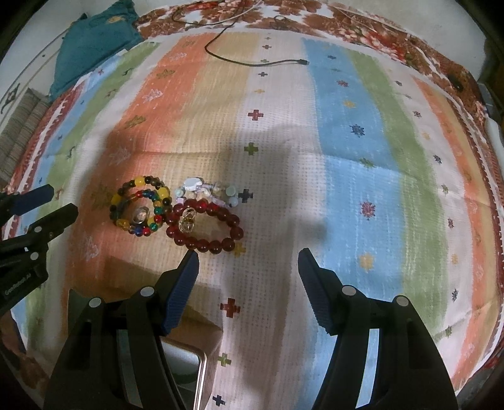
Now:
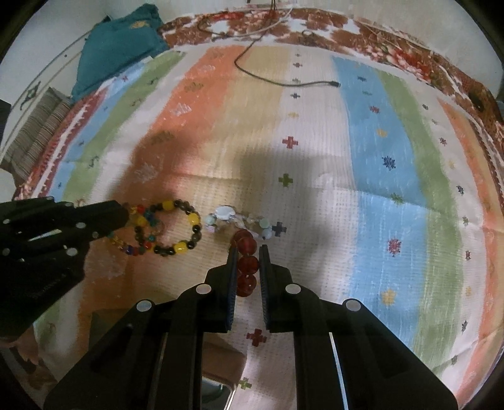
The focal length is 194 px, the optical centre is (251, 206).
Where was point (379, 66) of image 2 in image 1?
[351, 46]
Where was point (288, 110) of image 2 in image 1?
[254, 88]
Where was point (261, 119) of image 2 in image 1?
[229, 96]
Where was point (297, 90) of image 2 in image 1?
[264, 69]
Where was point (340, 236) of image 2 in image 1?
[308, 198]
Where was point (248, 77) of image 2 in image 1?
[217, 61]
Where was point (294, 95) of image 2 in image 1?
[262, 74]
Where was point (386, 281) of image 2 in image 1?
[362, 245]
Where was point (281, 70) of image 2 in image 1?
[250, 52]
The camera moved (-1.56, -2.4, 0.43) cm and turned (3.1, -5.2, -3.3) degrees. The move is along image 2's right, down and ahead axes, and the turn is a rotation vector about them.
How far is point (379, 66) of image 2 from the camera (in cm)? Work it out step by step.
Same point in image 1: (351, 46)
Lens distortion: too large to triangulate
Estimated depth ≈ 32.6 cm
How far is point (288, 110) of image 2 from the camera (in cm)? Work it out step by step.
Same point in image 1: (254, 88)
Lens distortion: too large to triangulate
Estimated depth ≈ 26.0 cm
